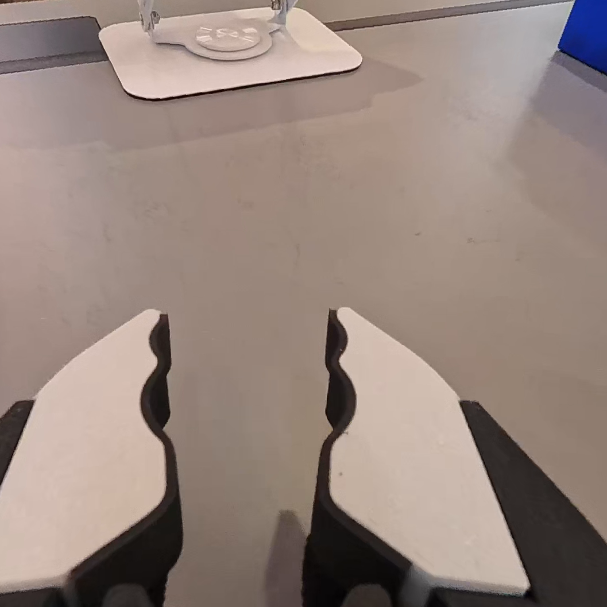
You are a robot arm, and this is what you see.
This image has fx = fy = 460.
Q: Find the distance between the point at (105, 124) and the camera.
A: 0.359 metres.
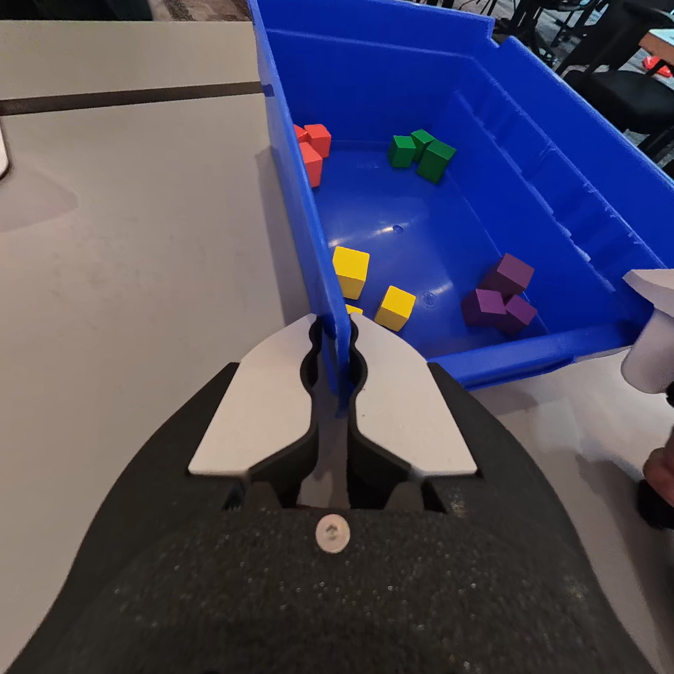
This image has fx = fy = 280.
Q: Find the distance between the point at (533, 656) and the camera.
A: 0.037 metres.
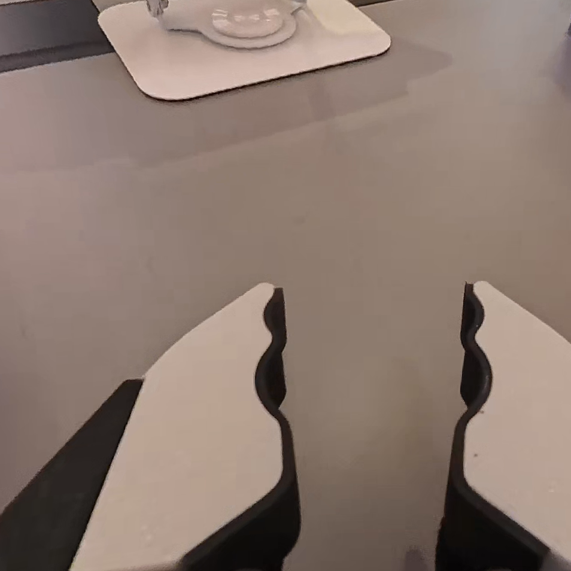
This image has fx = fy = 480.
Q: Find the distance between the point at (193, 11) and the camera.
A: 0.483 metres.
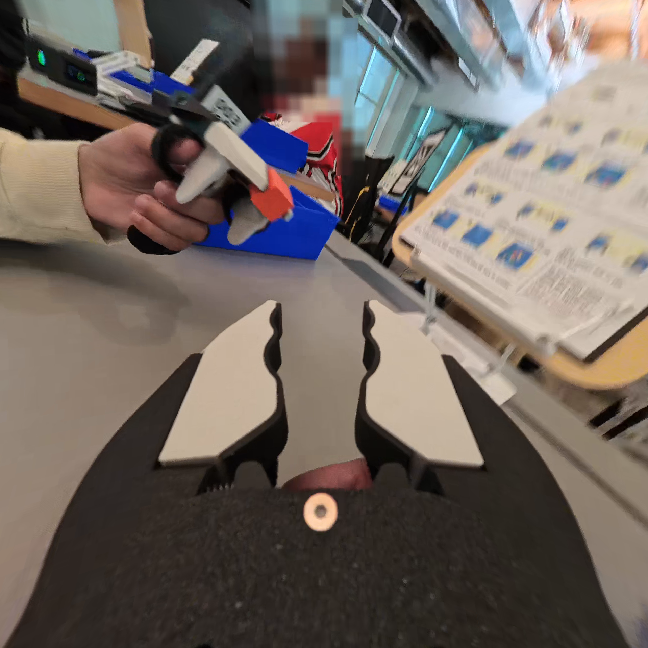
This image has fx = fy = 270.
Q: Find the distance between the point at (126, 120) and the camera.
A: 0.553 metres.
